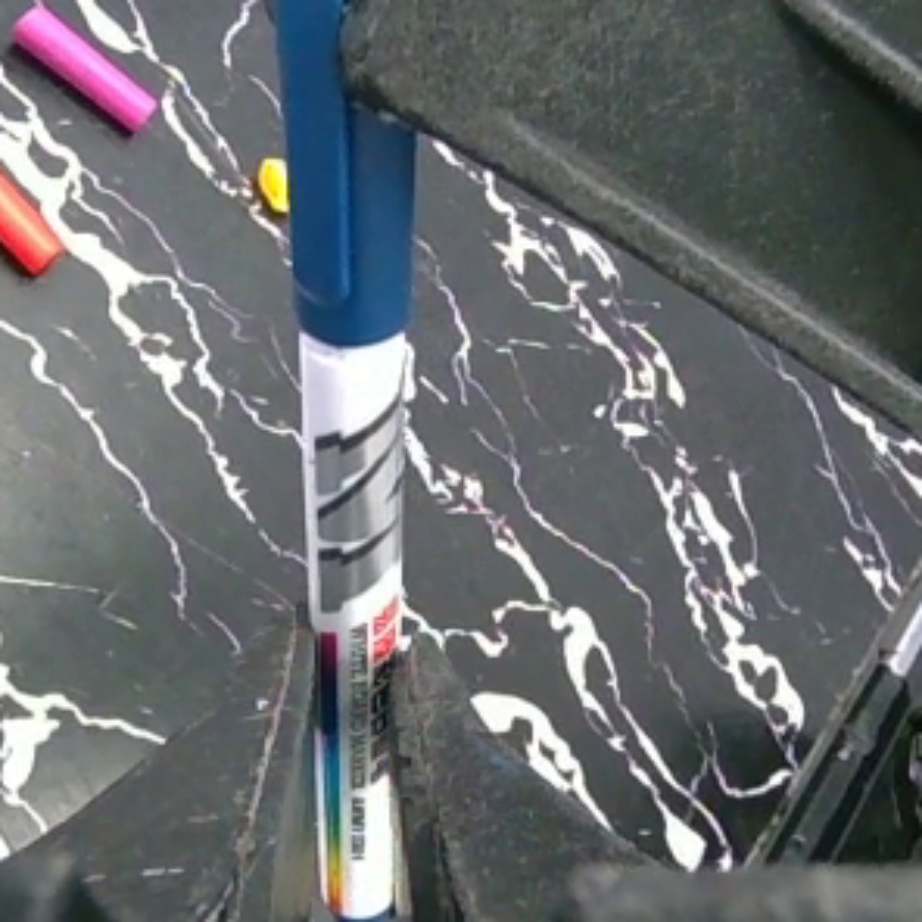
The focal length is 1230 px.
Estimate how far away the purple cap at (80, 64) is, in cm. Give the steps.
True size ≈ 4.2 cm
Edge pixels: (22, 17), (148, 118)
Size in the image = √((148 − 22)² + (118 − 17)²) = 161 px
Depth = focal length × true size ÷ size in the image = 1230 × 4.2 ÷ 161 = 32.1 cm
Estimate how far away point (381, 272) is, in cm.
10.9
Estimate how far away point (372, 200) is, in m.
0.104
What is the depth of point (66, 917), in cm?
3.9
